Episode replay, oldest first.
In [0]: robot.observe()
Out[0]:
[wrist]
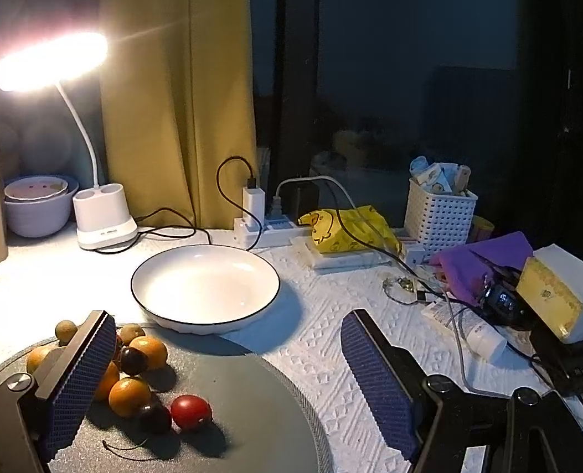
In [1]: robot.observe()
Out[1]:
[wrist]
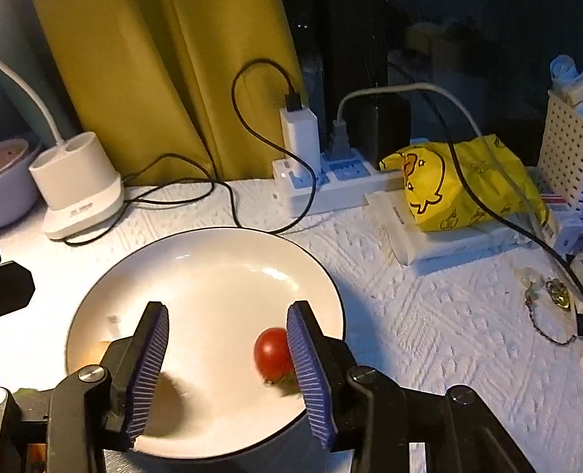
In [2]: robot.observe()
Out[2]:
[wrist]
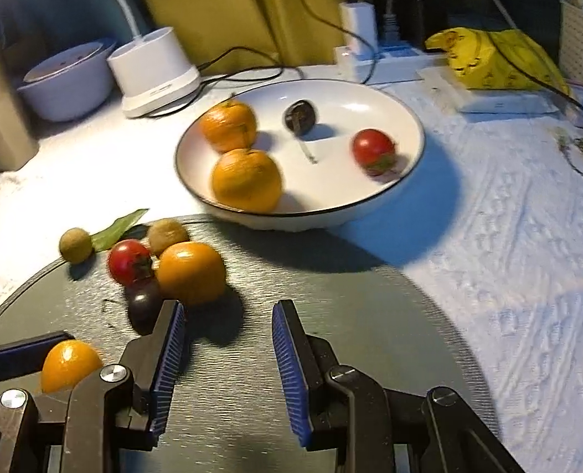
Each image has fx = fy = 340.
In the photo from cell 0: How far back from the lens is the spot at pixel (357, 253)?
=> 50.3 centimetres
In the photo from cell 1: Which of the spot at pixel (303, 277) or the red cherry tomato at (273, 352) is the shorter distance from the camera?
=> the red cherry tomato at (273, 352)
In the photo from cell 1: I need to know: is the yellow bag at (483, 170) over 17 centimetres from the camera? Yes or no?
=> yes
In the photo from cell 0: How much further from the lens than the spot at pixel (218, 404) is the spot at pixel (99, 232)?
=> 23.3 centimetres
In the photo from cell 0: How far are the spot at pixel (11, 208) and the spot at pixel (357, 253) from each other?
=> 53.9 centimetres
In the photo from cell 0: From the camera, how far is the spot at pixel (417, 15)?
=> 56.0 centimetres
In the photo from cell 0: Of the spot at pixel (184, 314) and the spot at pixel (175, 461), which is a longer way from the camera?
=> the spot at pixel (184, 314)
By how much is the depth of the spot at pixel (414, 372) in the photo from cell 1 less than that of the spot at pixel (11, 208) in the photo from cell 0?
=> 20.2 centimetres
